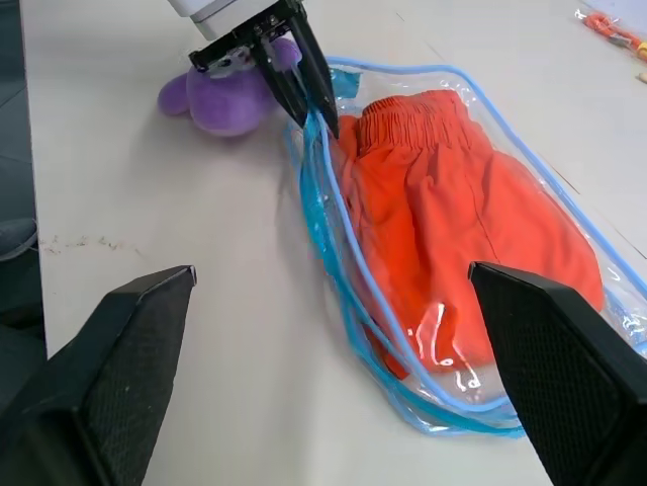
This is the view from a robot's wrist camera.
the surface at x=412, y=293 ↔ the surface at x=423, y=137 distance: 0.124 meters
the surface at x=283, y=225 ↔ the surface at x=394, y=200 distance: 0.076 meters
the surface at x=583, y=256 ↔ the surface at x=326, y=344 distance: 0.175 meters
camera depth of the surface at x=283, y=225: 0.272 meters
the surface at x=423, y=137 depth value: 0.284 meters
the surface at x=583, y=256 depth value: 0.253 meters
